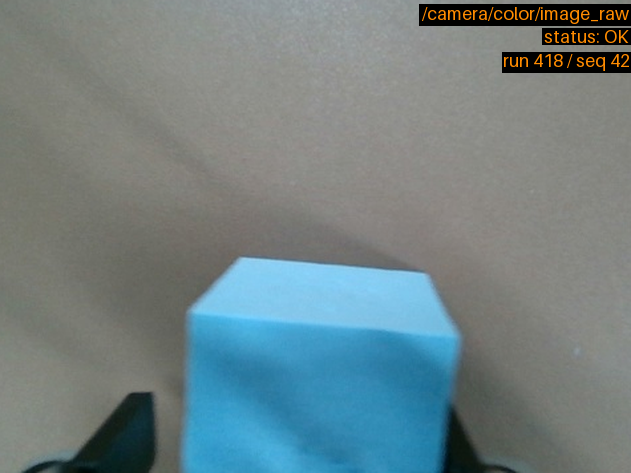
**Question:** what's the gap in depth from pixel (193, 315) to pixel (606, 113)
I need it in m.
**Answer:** approx. 0.043 m

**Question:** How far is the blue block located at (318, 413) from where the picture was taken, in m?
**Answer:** approx. 0.115 m

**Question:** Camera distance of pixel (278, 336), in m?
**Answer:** approx. 0.113 m

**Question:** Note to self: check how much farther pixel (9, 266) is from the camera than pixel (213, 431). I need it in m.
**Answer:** approx. 0.058 m

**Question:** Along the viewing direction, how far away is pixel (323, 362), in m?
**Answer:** approx. 0.113 m

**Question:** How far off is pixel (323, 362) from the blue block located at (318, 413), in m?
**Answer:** approx. 0.012 m

